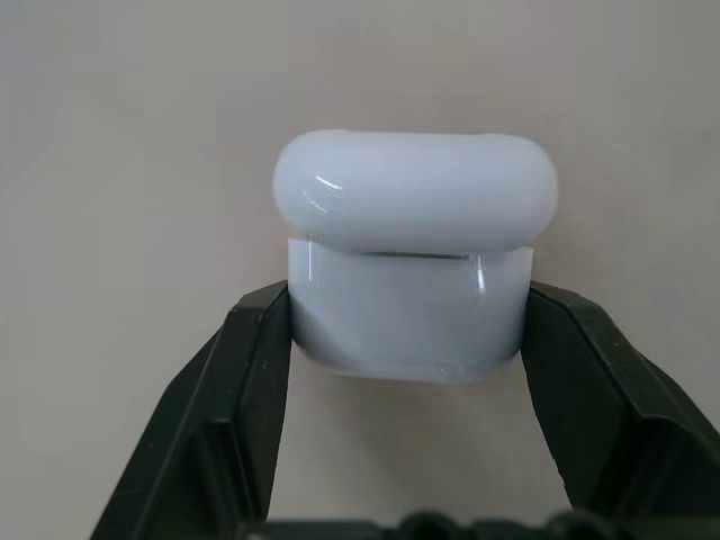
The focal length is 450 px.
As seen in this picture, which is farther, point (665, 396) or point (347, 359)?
point (347, 359)

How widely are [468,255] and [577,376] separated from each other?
27mm

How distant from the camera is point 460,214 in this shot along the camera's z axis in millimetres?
72

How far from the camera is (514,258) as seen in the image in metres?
0.081

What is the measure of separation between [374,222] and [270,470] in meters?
0.045

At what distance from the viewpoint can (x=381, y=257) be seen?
0.082 m

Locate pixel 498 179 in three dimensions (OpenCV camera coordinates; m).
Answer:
(0.022, -0.015, 0.072)

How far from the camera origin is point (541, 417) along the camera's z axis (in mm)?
81

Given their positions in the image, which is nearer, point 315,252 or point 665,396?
point 665,396

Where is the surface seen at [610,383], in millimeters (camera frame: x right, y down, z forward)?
(36, 16, 63)

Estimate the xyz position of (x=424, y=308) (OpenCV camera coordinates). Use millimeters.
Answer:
(12, 7, 83)

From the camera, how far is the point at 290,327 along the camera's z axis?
9.3 centimetres

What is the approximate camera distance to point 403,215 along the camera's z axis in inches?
2.89

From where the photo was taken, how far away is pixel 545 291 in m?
0.085

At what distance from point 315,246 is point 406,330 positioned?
0.023 meters

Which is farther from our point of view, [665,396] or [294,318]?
[294,318]

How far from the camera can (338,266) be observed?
0.275 feet

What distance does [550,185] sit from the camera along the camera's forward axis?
74 mm

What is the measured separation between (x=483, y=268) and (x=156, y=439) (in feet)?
0.193

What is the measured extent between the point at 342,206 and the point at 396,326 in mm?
25
